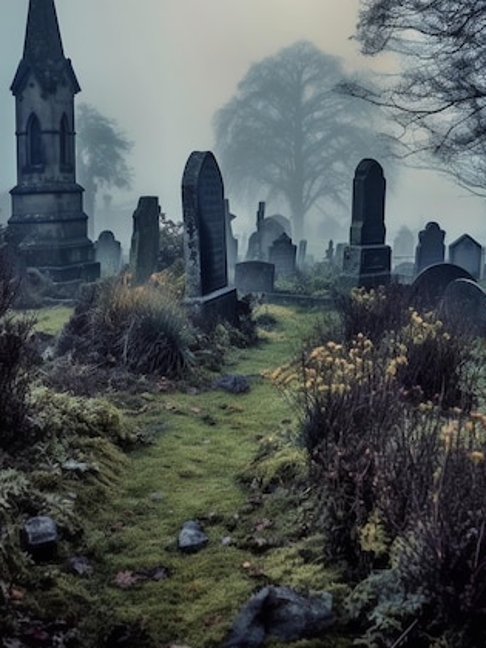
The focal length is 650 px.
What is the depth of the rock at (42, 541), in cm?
371.7
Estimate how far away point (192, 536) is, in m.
4.02
